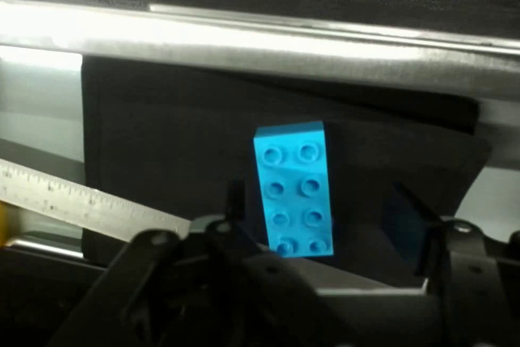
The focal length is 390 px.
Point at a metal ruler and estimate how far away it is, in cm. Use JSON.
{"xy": [39, 190], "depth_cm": 23.0}
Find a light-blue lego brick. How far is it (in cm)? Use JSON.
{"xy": [298, 198], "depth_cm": 19.6}
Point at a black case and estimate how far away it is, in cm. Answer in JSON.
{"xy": [161, 126], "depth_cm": 21.5}
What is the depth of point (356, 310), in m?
0.091
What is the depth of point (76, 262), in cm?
23.9
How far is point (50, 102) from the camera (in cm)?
23.5
